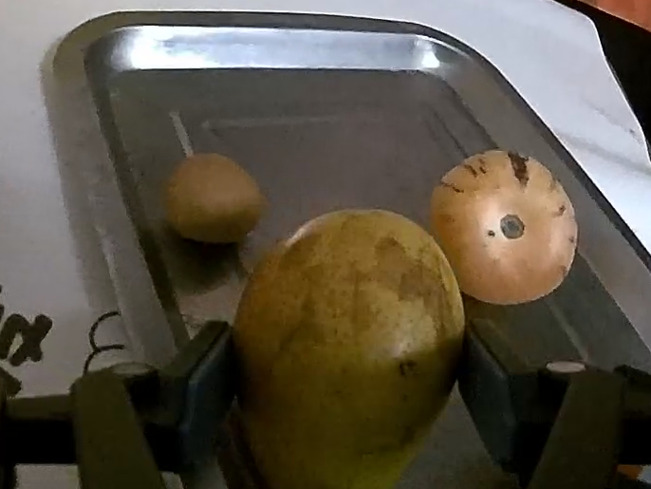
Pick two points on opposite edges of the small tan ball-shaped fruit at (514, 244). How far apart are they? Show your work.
Real size ≈ 5.2 cm
Opposite edges: (471, 157), (541, 297)
Size in pixels = √((541 − 471)² + (297 − 157)²) = 157 px
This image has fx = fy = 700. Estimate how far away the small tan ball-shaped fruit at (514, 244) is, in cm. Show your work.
Depth = focal length × real size ÷ size in pixels = 700 × 5.2 ÷ 157 = 23.2 cm
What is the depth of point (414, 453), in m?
0.14
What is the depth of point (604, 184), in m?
0.33
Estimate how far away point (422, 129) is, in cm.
30.7
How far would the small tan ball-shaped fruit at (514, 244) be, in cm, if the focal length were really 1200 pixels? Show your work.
Depth = focal length × real size ÷ size in pixels = 1200 × 5.2 ÷ 157 = 39.7 cm
